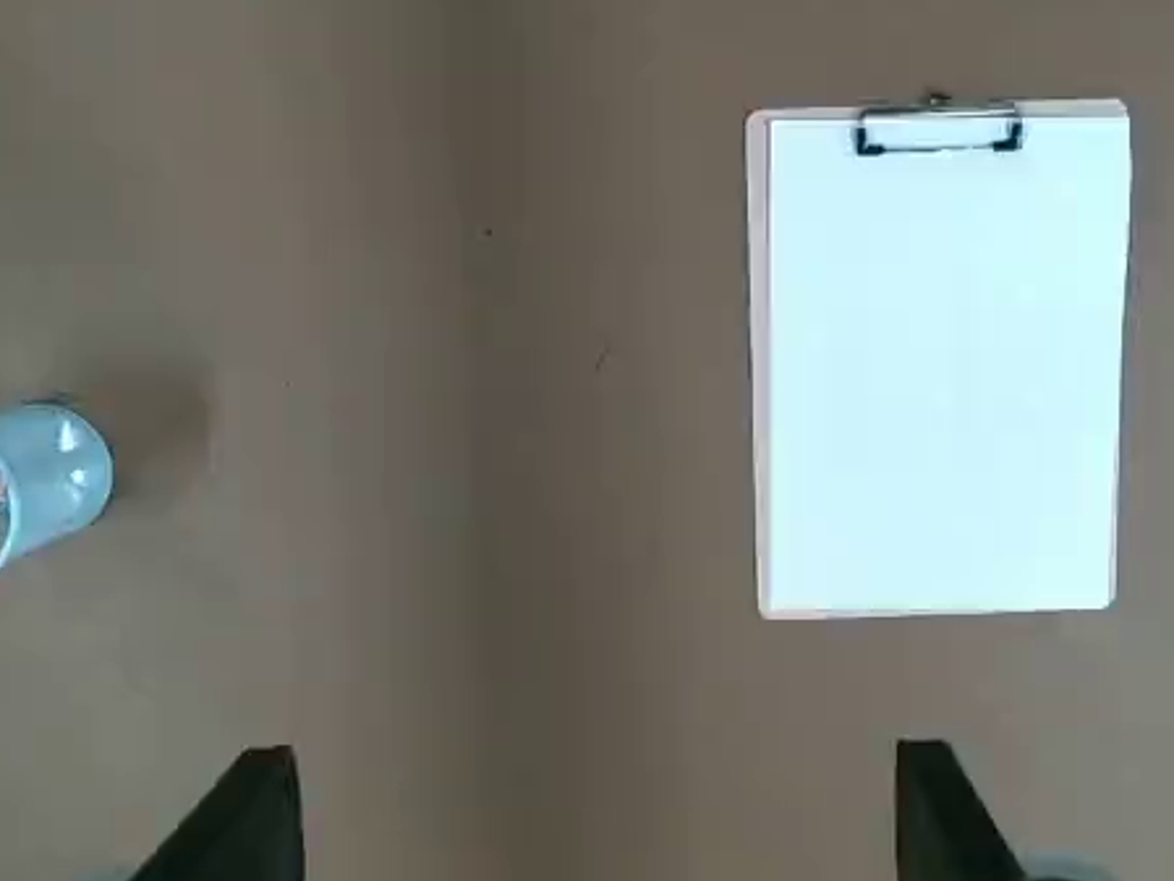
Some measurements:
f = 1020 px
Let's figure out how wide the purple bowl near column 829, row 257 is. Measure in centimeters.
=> I can't see the purple bowl here.
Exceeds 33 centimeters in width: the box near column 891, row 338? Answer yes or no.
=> I can't spot any box.
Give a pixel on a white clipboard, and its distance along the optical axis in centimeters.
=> column 939, row 364, 60.9 centimeters
